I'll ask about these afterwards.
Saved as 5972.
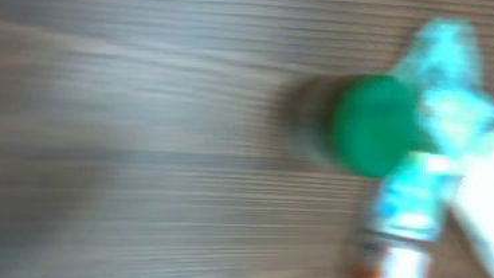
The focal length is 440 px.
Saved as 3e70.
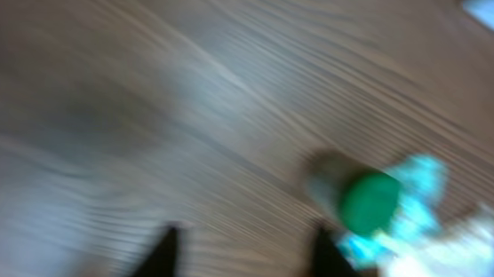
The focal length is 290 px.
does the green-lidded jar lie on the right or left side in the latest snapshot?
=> right
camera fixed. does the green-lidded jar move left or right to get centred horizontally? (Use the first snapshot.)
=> left
